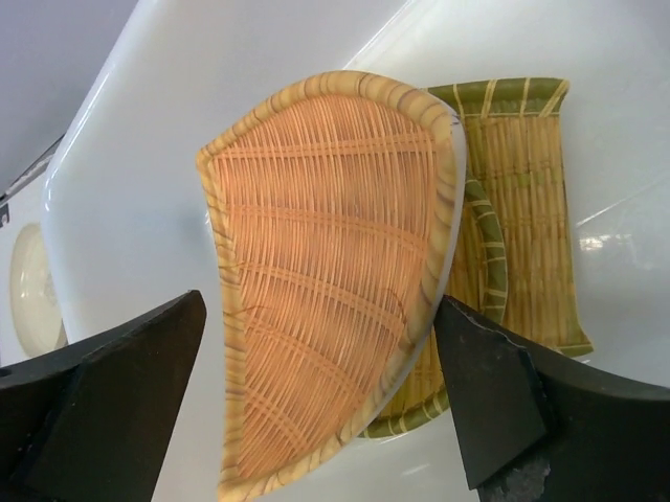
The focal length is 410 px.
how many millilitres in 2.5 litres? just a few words 2500 millilitres
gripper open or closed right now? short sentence The gripper is open, with a wide gap between its fingers.
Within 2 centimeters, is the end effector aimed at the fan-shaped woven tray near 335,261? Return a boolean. false
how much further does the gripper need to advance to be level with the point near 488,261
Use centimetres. 3.8
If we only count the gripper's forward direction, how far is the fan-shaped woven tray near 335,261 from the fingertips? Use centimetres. 5.3
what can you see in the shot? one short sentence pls Several woven bamboo-style trays in a white bin, with black gripper fingers at the bottom and a pale round object off to the left.
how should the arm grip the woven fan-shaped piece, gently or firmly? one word Gently
